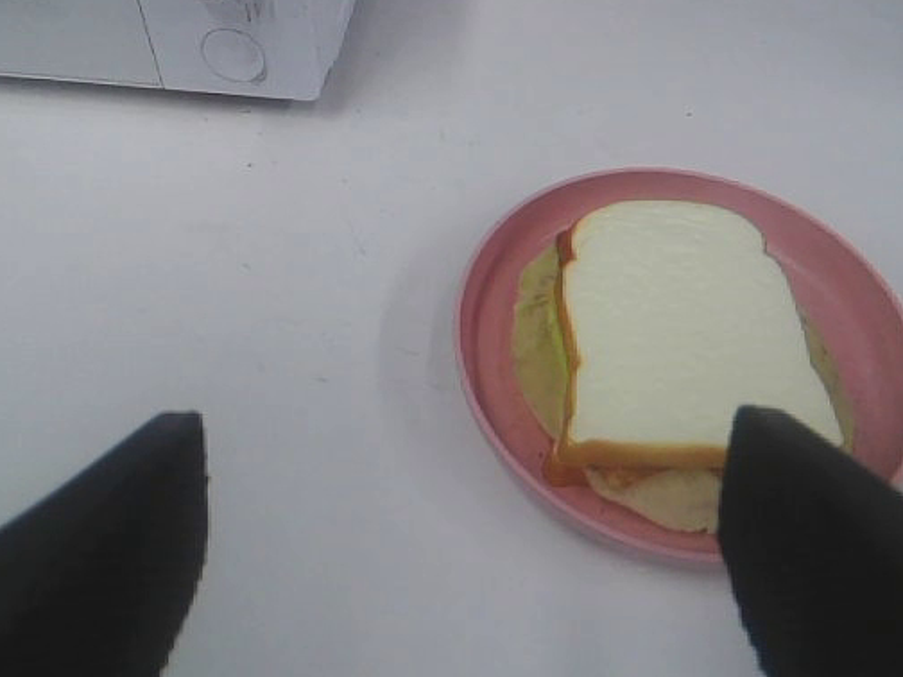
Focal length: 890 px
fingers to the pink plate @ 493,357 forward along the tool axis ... 267 mm.
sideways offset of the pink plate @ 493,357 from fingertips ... Right: 19 mm.
